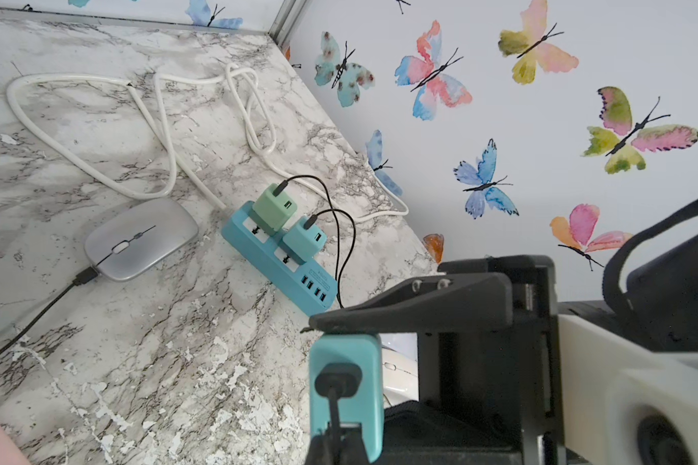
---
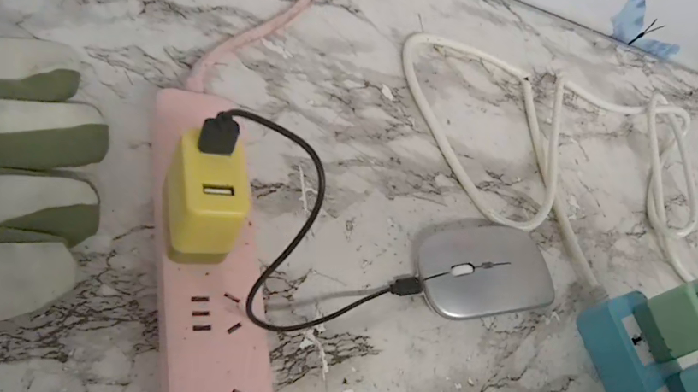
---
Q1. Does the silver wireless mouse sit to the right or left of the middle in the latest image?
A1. right

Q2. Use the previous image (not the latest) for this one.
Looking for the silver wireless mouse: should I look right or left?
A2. left

